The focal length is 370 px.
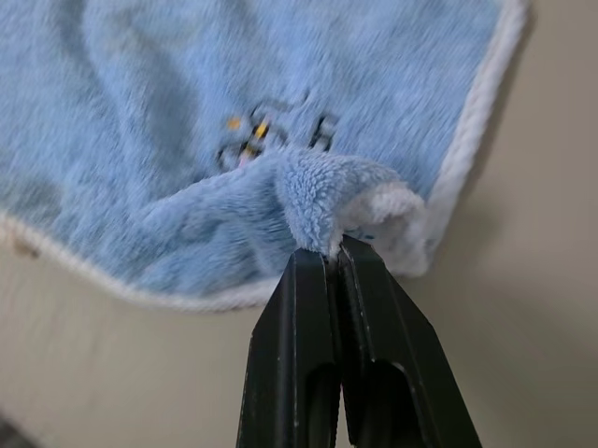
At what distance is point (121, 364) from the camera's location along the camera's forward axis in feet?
0.50

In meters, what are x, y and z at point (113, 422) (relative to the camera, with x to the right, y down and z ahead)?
(-0.073, 0.081, 0.148)

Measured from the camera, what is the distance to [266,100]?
14.2 centimetres

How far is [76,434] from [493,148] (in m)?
0.20

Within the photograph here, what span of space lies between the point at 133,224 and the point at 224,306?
4.5 cm

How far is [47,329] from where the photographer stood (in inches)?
6.85

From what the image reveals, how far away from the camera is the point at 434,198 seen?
0.12 metres

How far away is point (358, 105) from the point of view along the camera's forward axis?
134mm

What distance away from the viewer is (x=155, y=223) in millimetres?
128

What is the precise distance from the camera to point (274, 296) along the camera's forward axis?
7.3 centimetres

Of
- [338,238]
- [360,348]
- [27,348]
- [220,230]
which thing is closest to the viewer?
[360,348]

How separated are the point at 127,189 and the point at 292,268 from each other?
0.09m

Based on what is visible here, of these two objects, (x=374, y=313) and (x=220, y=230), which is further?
(x=220, y=230)

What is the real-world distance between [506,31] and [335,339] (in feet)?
0.44

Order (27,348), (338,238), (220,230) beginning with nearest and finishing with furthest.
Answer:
(338,238) < (220,230) < (27,348)

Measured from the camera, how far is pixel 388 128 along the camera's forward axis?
0.13 m

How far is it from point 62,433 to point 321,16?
205mm

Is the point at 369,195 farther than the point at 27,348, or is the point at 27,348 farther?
the point at 27,348

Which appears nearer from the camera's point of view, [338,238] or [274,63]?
[338,238]

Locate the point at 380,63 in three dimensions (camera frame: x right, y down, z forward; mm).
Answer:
(32, -60, 137)

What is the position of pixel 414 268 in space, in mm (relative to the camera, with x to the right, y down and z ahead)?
(38, 14, 115)

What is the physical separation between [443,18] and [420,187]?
0.225ft

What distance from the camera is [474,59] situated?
0.432 feet
